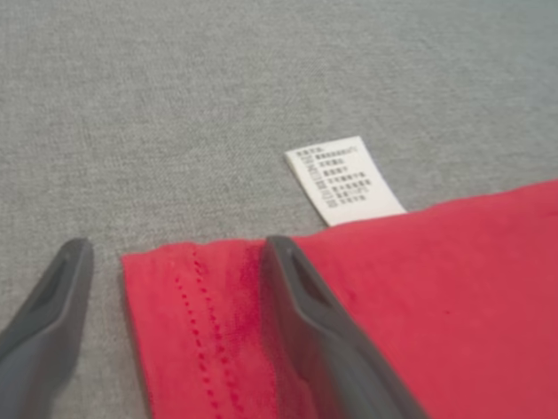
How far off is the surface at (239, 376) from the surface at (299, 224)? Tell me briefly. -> The 3D distance between the surface at (299, 224) and the surface at (239, 376) comes to 4.8 centimeters.
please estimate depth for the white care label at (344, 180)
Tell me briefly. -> The white care label at (344, 180) appears at a camera distance of 13.9 centimeters.
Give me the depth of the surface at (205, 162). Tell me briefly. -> The distance between the lens and the surface at (205, 162) is 12.8 centimeters.
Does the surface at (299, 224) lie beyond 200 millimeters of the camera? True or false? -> False.
